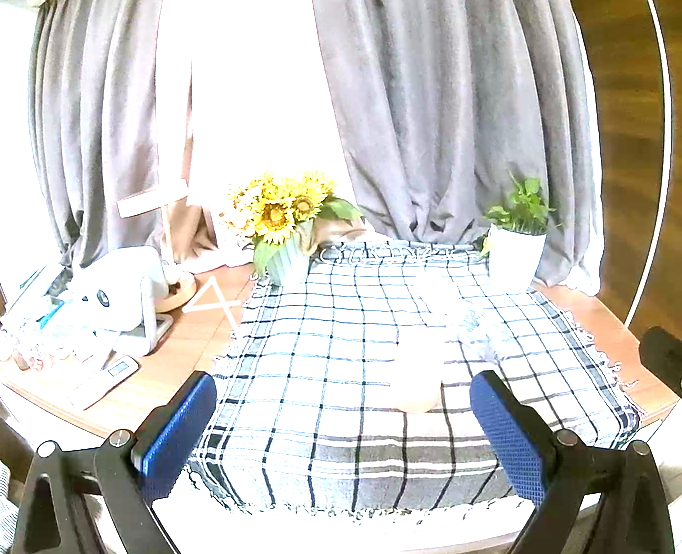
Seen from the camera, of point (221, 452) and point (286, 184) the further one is point (286, 184).
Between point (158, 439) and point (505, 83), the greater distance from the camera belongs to point (505, 83).
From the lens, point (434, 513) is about 36.4 cm away.
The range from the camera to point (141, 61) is 56.3 cm.
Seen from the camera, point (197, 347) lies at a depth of 53.4 cm.
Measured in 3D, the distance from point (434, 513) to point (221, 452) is 34.1 cm.
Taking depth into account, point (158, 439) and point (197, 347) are 52.7 cm apart.
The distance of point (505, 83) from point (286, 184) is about 58.4 cm.
